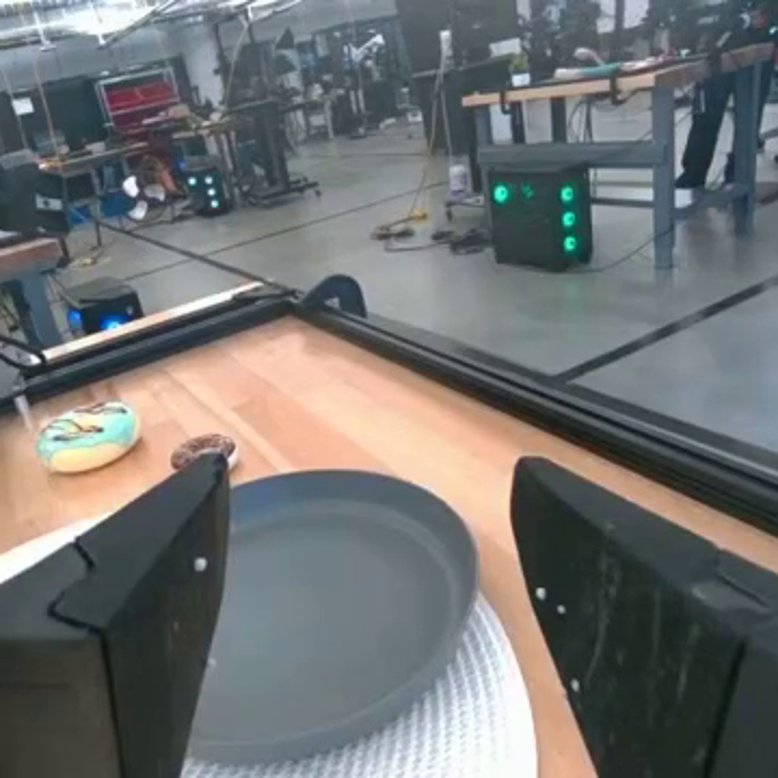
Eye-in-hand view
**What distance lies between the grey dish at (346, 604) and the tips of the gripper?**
It's 25.2cm.

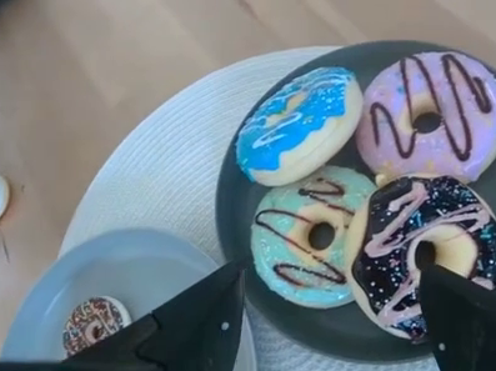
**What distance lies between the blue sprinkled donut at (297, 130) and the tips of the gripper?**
It's 12.4cm.

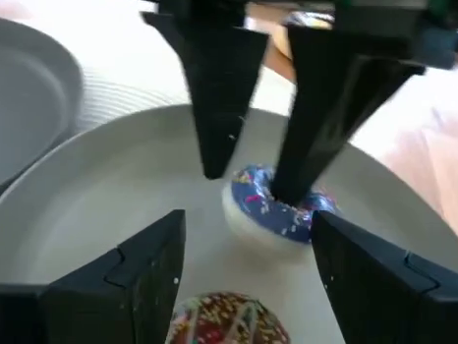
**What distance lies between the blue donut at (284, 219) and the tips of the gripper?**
It's 1.7cm.

